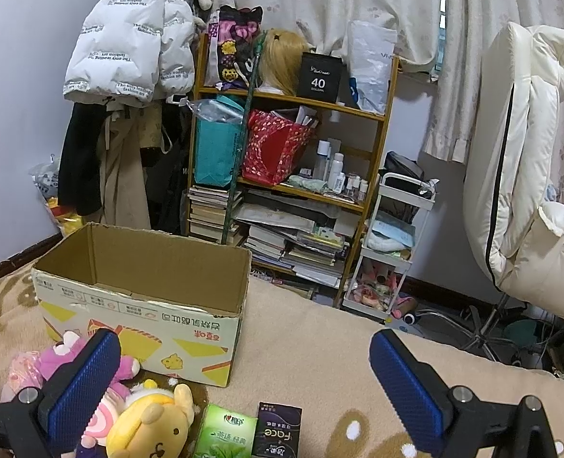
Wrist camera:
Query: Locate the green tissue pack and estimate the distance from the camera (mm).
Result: <223, 446>, 210 mm
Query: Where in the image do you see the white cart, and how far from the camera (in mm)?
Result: <391, 240>, 996 mm
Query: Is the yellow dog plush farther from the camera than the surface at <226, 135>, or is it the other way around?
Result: surface at <226, 135>
